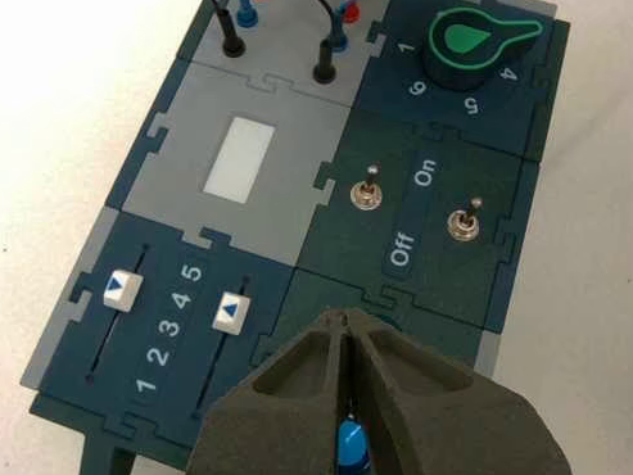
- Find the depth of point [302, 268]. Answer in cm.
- Roughly 28.9 centimetres.
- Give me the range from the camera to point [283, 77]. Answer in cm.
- 32.4 centimetres.
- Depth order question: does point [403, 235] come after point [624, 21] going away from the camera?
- no
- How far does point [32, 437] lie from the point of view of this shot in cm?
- Looks like 34.4 centimetres.
